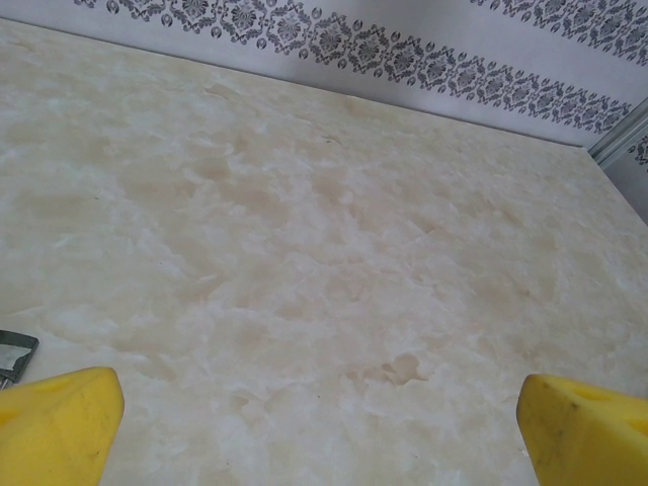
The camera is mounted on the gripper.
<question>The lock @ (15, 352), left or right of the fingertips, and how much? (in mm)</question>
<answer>Left: 196 millimeters.</answer>
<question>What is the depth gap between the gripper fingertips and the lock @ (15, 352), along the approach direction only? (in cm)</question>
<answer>Roughly 12.7 centimeters.</answer>
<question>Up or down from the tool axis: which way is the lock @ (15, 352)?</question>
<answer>Down.</answer>
